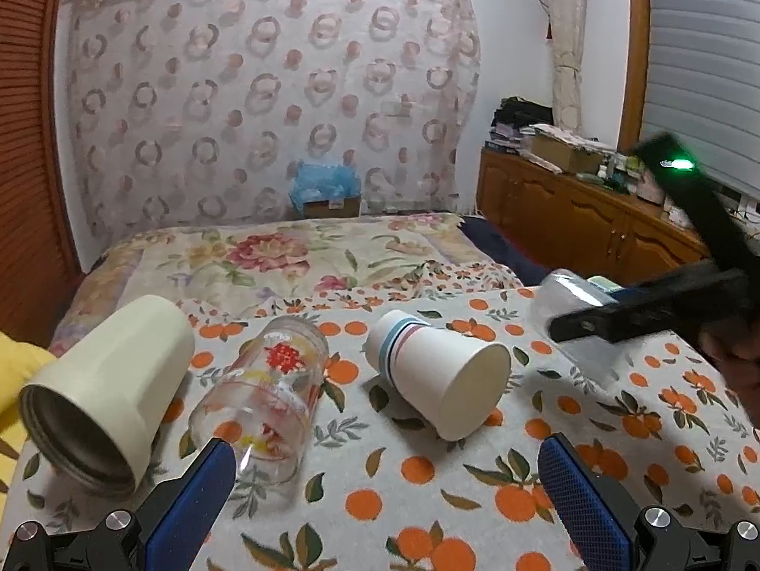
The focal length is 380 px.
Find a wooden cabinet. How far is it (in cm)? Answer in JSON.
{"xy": [583, 217], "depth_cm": 147.9}
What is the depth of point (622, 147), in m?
1.54
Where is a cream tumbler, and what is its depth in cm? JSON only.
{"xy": [113, 389], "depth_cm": 16.2}
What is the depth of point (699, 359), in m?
0.33
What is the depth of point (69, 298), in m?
0.77
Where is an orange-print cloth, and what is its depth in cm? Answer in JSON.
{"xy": [419, 560], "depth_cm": 17.3}
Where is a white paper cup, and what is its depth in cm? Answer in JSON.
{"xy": [443, 373], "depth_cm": 21.3}
